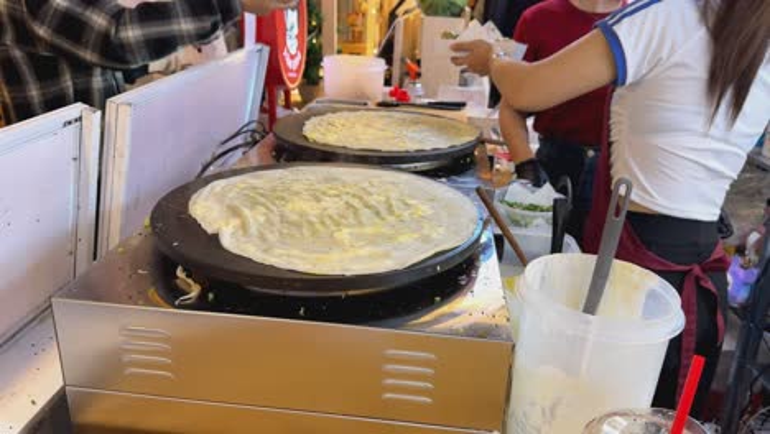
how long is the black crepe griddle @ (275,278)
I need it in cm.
Around 35.2cm, longest side.

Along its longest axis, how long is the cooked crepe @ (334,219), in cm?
around 36.9cm

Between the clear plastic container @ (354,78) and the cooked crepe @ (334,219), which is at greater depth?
That's the clear plastic container.

